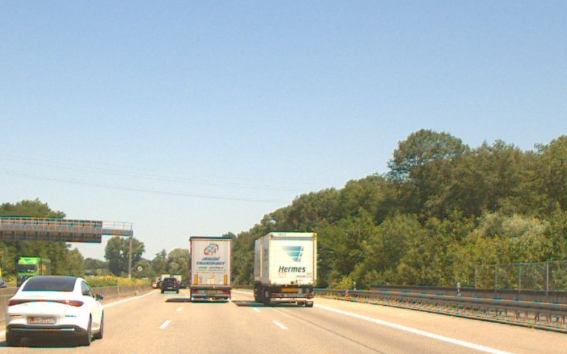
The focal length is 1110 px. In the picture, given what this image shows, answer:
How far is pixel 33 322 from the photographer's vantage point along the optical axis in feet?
69.5

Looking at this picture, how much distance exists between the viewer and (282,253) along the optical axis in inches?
2296

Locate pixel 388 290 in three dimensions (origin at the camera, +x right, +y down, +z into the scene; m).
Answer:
(6.89, 7.18, 73.18)

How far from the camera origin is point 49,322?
2122 cm

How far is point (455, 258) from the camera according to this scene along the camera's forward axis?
74479 millimetres

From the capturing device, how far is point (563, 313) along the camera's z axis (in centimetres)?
3437

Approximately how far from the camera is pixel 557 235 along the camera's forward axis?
66.3 meters

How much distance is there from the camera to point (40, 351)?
78.2 ft

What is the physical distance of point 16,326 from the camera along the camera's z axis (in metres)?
21.0

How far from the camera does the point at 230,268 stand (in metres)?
66.9
